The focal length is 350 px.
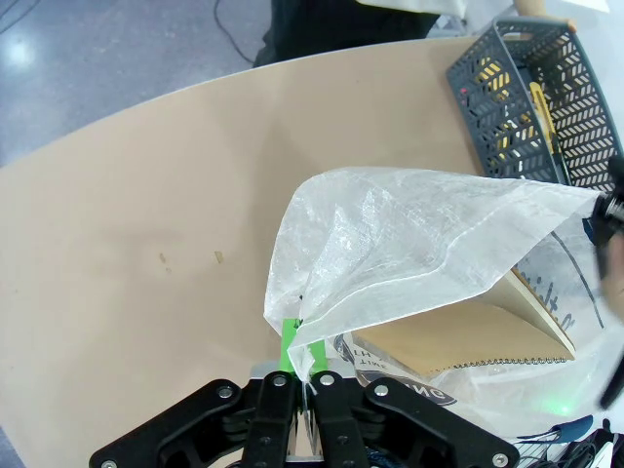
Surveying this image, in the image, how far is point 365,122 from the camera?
0.410 m

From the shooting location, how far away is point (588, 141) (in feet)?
1.412

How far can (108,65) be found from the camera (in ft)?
3.489

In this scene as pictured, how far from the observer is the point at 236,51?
1.185 m

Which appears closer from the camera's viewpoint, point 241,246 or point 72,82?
point 241,246

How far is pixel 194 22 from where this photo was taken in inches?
45.12

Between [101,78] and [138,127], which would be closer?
[138,127]

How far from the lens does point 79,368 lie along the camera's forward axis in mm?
313

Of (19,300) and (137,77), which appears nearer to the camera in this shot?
(19,300)

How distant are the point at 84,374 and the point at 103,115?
112.4 centimetres

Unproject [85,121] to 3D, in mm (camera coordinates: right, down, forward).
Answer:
(-868, -487, 1046)

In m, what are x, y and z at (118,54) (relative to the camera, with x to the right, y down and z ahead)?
(-0.787, -0.779, 1.072)

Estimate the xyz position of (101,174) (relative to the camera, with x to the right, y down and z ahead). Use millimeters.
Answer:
(-238, -86, 329)

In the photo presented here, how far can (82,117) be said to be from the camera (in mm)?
1041

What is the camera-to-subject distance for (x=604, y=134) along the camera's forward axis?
39.6 centimetres

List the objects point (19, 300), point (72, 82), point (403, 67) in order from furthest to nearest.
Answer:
point (72, 82) → point (403, 67) → point (19, 300)

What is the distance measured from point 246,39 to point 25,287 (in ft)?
4.107

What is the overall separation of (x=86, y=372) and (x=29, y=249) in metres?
0.154

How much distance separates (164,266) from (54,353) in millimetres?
171

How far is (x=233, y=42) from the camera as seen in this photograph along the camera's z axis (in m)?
1.182

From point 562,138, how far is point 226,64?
115.8 centimetres

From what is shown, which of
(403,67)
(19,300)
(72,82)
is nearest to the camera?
(19,300)

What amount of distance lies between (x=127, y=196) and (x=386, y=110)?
0.327 meters
